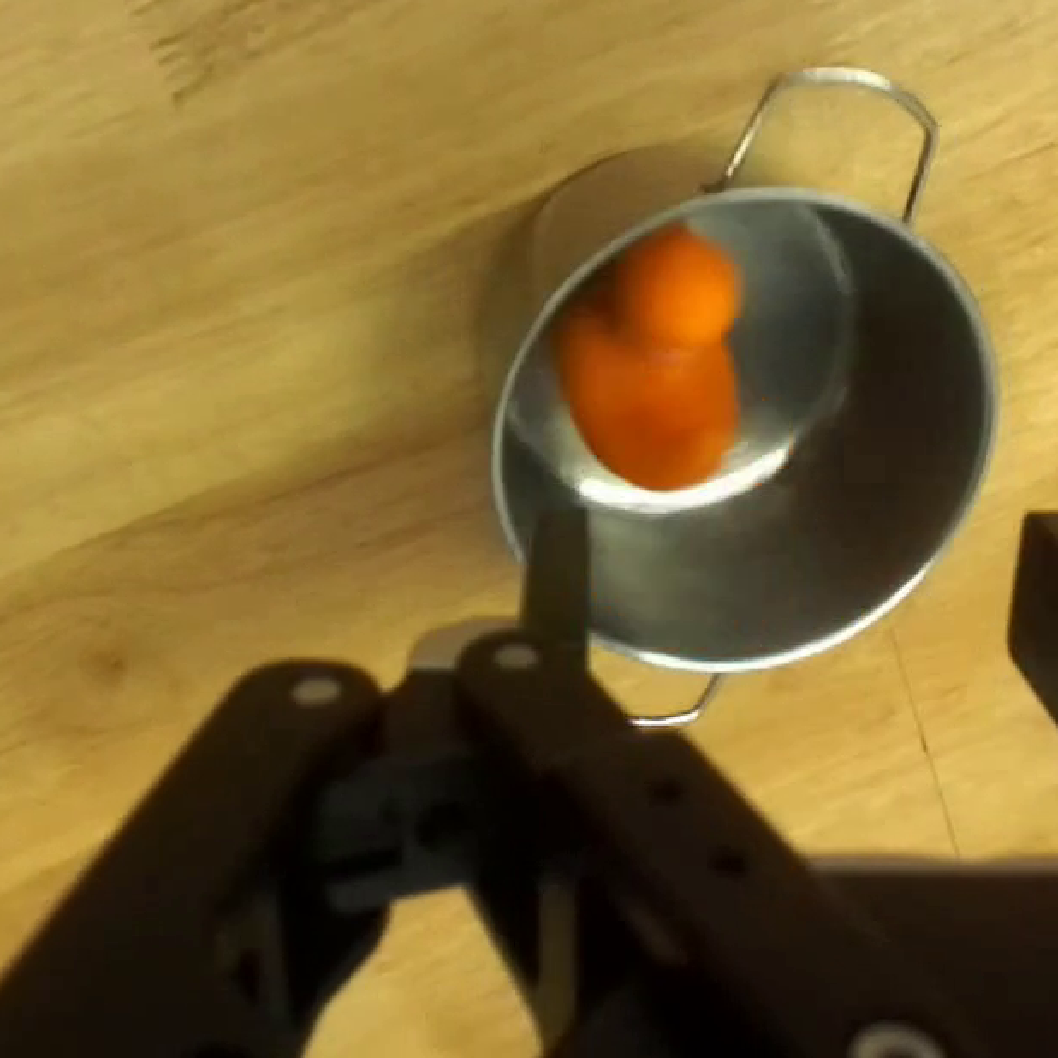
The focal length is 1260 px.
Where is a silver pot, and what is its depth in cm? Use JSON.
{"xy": [755, 564], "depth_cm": 27.8}
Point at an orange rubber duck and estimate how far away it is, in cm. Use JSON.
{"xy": [642, 353], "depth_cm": 24.4}
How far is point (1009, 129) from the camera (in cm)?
28.9
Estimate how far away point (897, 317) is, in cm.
25.9
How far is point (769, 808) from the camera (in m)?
0.358
